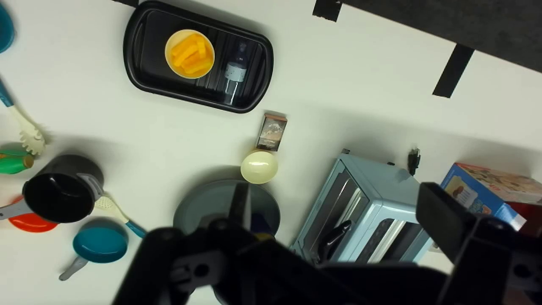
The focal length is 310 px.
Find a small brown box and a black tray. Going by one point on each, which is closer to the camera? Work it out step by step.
Small brown box: at (273, 126), depth ≈ 65.1 cm
Black tray: at (159, 19), depth ≈ 52.5 cm
Compare the depths: 52.5 < 65.1
Closer: black tray
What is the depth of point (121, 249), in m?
0.74
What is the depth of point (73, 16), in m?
0.51
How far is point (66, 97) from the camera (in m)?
0.56
